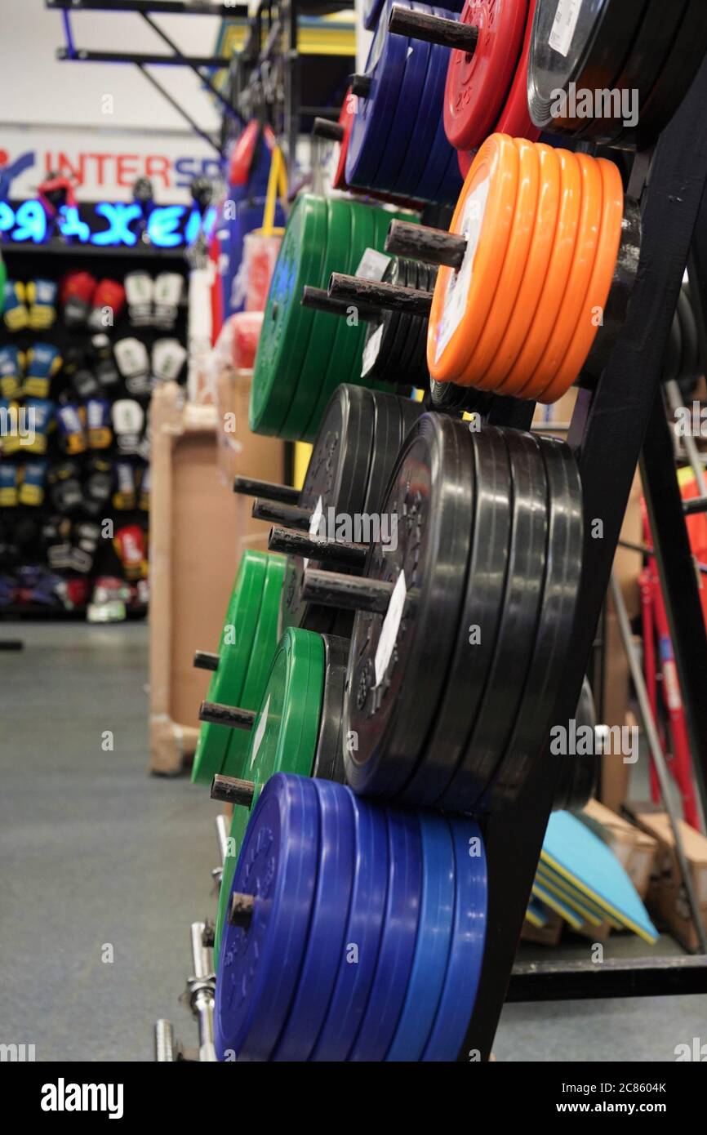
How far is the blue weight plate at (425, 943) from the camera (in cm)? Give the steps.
Edge pixels: (441, 823), (411, 1059)
True size ≈ 25.6 cm
Apparent size = √((441 − 411)² + (1059 − 823)²) = 238 px
Focal length ≈ 1090 px
Depth = focal length × true size / apparent size = 1090 × 25.6 / 238 = 117.2 cm
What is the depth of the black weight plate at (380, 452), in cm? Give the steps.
Edge pixels: (383, 392), (374, 512)
True size ≈ 18.1 cm
Apparent size = √((383 − 374)² + (512 − 392)²) = 120 px
Depth = focal length × true size / apparent size = 1090 × 18.1 / 120 = 164.4 cm
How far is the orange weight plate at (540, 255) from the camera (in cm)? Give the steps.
Edge pixels: (550, 145), (543, 404)
True size ≈ 26.9 cm
Apparent size = √((550 − 543)² + (404 − 145)²) = 259 px
Depth = focal length × true size / apparent size = 1090 × 26.9 / 259 = 113.2 cm
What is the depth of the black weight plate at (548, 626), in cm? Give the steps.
Edge pixels: (534, 436), (513, 800)
True size ≈ 37.6 cm
Apparent size = √((534 − 513)² + (800 − 436)²) = 365 px
Depth = focal length × true size / apparent size = 1090 × 37.6 / 365 = 112.3 cm
